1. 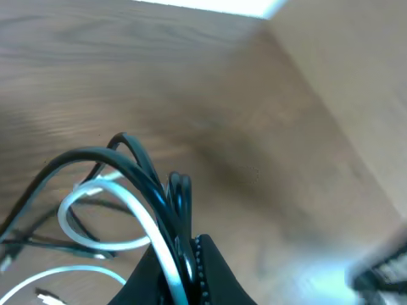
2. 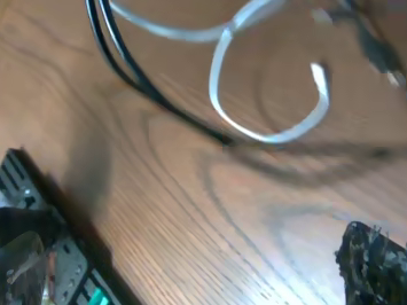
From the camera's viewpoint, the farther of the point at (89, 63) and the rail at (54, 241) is the point at (89, 63).
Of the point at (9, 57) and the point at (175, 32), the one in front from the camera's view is the point at (175, 32).
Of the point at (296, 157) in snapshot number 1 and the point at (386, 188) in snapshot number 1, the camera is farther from the point at (386, 188) in snapshot number 1.
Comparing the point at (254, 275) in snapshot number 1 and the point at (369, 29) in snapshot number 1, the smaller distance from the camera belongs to the point at (254, 275) in snapshot number 1.
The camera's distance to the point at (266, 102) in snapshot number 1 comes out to 26.3 inches.
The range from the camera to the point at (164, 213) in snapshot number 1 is 3.1 inches.
